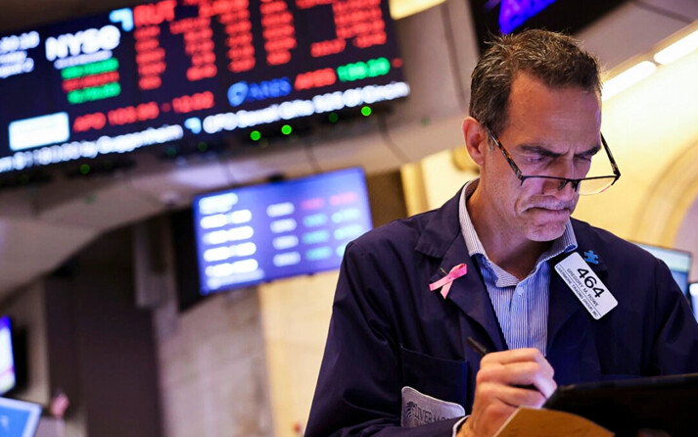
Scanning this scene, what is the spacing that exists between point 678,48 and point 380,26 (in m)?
1.55

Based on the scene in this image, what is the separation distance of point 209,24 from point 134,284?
3701 millimetres

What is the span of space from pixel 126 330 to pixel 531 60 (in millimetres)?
6519

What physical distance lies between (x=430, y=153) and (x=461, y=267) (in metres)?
3.87

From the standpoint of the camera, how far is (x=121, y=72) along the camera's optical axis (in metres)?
5.10

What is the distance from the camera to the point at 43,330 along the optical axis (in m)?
7.35

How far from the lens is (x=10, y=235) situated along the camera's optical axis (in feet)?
19.5

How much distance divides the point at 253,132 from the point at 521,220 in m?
3.47

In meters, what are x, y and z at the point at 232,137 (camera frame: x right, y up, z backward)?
(-0.67, 0.46, -5.11)

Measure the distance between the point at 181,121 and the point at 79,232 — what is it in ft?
5.43

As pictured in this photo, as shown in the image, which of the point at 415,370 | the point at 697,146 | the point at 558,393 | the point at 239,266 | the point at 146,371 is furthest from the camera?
the point at 146,371

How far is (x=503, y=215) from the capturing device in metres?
1.71

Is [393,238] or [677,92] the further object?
[677,92]

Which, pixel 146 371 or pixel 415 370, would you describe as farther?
pixel 146 371

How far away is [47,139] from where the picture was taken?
5062 millimetres

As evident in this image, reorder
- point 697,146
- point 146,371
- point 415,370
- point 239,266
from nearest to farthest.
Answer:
point 415,370 < point 697,146 < point 239,266 < point 146,371

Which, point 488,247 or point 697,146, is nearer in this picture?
point 488,247

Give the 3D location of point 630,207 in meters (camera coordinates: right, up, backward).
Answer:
(1.52, 0.06, -4.80)

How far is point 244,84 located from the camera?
4925mm

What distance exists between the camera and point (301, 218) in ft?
17.5

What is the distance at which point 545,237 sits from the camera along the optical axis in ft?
5.44

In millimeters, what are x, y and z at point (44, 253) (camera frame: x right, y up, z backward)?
(-2235, -255, -6520)

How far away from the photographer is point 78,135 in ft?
16.5
